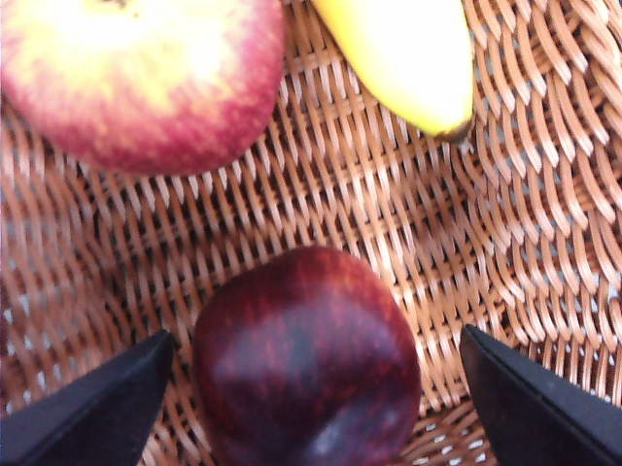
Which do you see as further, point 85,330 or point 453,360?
point 453,360

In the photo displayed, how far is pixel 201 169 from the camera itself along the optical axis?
4.66 inches

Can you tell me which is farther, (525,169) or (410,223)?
(410,223)

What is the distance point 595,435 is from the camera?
0.072 meters

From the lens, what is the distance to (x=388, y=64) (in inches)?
5.15

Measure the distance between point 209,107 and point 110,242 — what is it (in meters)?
0.077

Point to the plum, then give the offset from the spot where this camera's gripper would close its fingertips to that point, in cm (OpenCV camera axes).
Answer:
[306,358], offset (-0.4, -0.2, -2.6)

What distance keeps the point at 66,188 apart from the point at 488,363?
0.449 feet

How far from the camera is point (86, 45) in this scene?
3.55 inches

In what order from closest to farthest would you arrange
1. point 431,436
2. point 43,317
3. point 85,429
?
point 85,429
point 43,317
point 431,436

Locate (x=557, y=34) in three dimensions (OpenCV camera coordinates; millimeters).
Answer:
(66, -55, 122)

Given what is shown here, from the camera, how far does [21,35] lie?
0.092 m

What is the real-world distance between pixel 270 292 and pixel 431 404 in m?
0.094

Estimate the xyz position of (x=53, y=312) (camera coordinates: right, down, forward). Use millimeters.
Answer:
(-78, 23, 130)

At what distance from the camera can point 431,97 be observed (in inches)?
5.24

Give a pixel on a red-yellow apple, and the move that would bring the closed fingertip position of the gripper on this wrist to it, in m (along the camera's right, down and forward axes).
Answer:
[137, 82], offset (-0.039, -0.062, -0.030)

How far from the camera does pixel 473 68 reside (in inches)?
5.77

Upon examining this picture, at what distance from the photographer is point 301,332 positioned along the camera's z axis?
99mm
